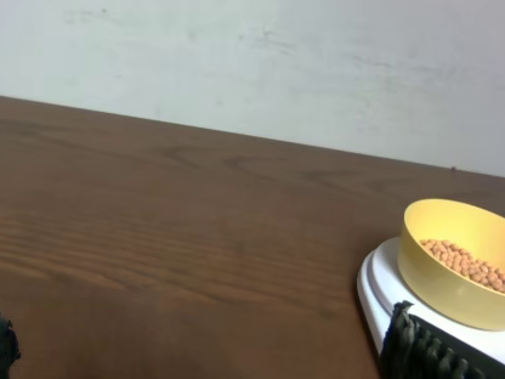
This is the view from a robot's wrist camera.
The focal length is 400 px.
From where the picture was taken, the bowl at [491, 297] is about 10.2 in away.
Seen from the wrist camera, the bowl at [491, 297] is offset from the fingertips by 7.5 in right.
